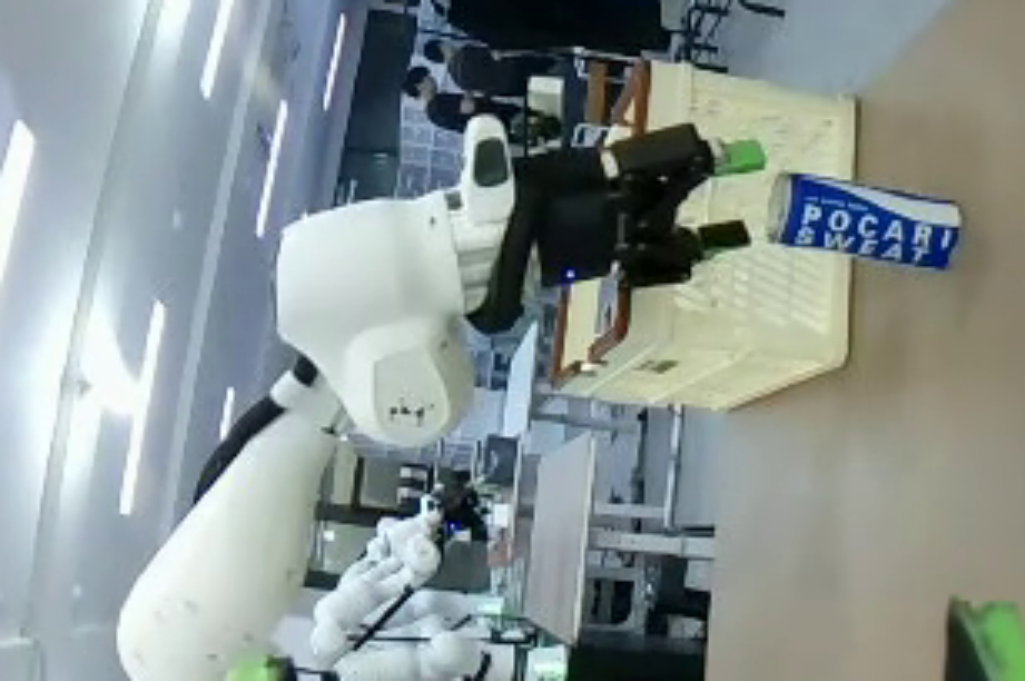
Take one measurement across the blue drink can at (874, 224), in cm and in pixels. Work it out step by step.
Actual span ≈ 13.7 cm
Edge pixels: (774, 205), (958, 240)
Span in pixels = √((958 - 774)² + (240 - 205)²) = 187 px
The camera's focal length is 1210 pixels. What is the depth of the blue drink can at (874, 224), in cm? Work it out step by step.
Distance from the camera = focal length × actual span / span in pixels = 1210 × 13.7 / 187 = 88.6 cm
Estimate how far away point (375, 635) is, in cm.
309.2
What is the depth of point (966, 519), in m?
0.77
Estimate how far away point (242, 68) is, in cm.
490.9
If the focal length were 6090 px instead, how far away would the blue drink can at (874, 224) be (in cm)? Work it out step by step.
Distance from the camera = focal length × actual span / span in pixels = 6090 × 13.7 / 187 = 446.2 cm
